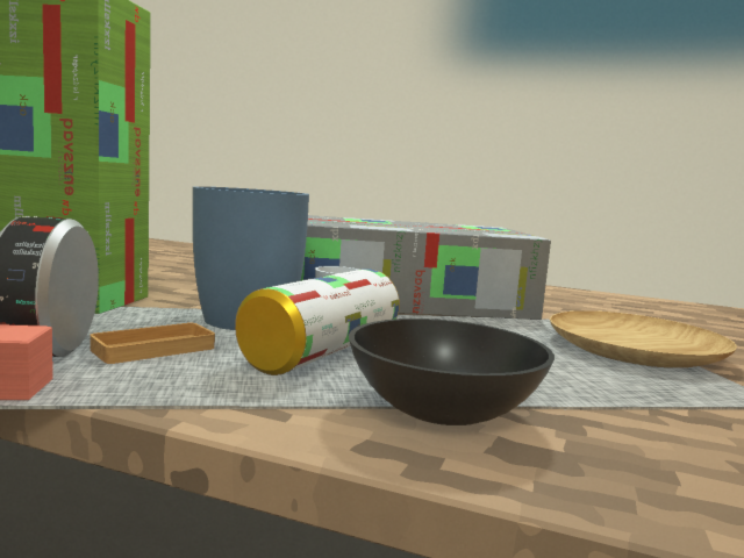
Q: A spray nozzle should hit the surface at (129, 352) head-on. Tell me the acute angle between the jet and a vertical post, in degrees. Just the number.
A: 90
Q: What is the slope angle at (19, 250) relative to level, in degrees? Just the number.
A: 51
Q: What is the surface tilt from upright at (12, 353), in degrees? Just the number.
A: 0
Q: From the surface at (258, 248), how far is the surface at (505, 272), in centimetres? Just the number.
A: 24.3
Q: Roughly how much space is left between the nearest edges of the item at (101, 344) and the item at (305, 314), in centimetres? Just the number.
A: 3.6
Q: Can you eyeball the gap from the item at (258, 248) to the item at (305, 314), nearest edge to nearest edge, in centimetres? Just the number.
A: 2.9
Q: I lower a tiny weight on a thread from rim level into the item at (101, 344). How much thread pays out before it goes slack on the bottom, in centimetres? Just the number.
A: 0.9
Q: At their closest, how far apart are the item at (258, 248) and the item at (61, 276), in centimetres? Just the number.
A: 7.4
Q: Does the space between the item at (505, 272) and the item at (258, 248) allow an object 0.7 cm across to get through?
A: yes
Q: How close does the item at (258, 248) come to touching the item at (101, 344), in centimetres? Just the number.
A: 2.8
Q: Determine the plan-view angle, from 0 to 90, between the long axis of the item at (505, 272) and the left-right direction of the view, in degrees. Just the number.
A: 6
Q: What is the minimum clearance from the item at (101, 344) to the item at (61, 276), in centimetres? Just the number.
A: 0.5
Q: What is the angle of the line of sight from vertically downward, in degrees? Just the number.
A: 81
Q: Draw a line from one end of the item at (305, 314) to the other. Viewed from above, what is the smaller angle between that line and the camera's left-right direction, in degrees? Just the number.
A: 62
